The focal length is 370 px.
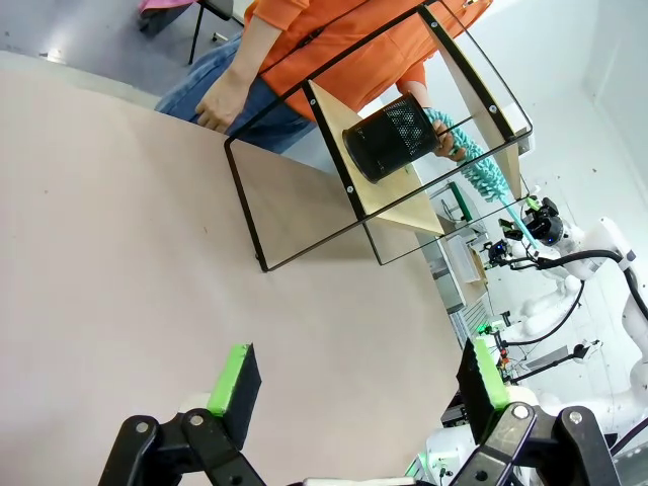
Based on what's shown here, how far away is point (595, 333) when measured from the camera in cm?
325.8

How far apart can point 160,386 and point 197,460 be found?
23.4cm

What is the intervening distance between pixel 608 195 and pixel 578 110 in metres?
1.08

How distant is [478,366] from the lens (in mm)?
119

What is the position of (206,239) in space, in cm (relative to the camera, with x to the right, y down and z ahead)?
(-13.7, -1.1, 41.2)

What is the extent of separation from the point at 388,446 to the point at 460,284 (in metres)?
1.70

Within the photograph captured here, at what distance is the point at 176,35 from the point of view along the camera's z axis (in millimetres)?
1704

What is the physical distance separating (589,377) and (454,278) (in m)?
2.91

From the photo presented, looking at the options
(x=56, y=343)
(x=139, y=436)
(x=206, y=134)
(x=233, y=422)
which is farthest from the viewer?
(x=206, y=134)

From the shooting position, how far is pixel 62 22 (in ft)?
3.41

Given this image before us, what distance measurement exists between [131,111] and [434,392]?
79.8 centimetres

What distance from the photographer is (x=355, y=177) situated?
0.42 metres

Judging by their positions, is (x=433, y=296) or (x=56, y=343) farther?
(x=433, y=296)

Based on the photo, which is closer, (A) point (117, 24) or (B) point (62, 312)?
(B) point (62, 312)

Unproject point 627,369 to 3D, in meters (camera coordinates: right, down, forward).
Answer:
(3.466, 1.377, 2.981)

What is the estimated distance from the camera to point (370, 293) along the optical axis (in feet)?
2.32

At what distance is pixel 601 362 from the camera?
3.17 m

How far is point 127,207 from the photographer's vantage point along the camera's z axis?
33.4 cm

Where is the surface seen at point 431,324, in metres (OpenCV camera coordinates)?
(0.291, 0.205, 0.946)

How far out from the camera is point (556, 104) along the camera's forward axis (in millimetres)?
3581

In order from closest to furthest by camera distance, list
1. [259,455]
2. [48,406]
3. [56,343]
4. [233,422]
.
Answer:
1. [233,422]
2. [48,406]
3. [56,343]
4. [259,455]

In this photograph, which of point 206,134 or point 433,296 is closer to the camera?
point 206,134

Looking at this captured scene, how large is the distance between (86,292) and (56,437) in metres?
0.13
